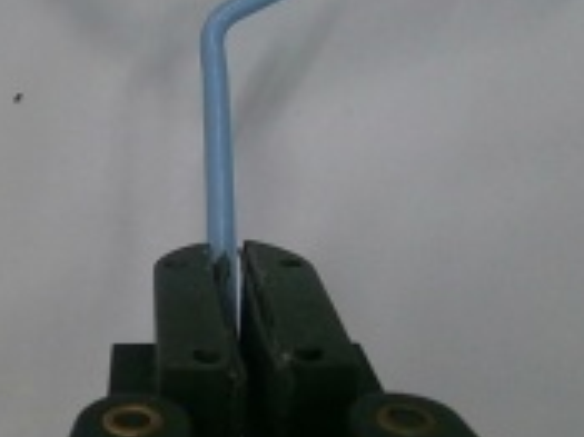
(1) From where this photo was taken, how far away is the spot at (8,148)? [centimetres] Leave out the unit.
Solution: 14.4
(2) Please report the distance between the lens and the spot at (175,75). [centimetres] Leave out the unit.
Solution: 15.1
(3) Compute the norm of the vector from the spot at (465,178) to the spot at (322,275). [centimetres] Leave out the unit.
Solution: 3.4
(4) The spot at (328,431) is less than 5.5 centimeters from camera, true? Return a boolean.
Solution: False
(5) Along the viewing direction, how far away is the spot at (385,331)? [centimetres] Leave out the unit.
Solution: 13.8
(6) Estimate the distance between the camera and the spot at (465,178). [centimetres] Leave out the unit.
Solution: 14.9
